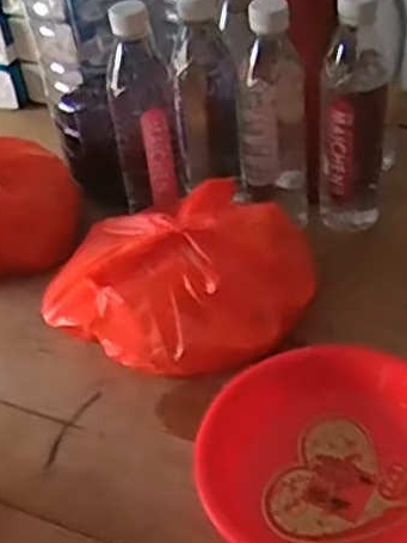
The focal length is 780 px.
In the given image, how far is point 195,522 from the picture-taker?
53.7 cm

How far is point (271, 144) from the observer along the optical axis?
0.784 m

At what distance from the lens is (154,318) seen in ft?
2.035

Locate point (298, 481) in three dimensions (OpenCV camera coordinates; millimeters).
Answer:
(68, 148, 547)

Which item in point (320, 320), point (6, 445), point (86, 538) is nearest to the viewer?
point (86, 538)

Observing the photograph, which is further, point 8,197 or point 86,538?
point 8,197

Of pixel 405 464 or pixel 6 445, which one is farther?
pixel 6 445

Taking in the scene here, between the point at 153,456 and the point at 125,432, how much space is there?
0.032 meters

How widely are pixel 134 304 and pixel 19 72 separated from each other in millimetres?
486

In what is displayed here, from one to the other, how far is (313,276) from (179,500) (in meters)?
0.227

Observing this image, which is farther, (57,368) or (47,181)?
(47,181)

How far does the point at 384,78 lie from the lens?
0.702 m

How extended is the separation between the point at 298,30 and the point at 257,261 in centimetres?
19.6

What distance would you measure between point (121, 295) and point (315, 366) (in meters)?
0.163

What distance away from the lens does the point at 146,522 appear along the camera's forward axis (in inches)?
21.37

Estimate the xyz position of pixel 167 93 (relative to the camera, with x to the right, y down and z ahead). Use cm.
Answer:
(-3.1, -15.2, 68.4)

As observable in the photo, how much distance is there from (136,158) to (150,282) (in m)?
0.155

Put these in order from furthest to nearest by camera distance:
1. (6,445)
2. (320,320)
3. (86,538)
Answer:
(320,320)
(6,445)
(86,538)

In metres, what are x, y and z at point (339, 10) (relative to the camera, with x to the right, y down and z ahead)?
(0.109, -0.209, 0.638)

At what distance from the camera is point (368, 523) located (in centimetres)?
51.4

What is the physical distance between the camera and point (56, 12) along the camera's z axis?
925mm

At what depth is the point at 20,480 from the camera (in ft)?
1.924

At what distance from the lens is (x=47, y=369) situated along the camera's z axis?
0.665 meters
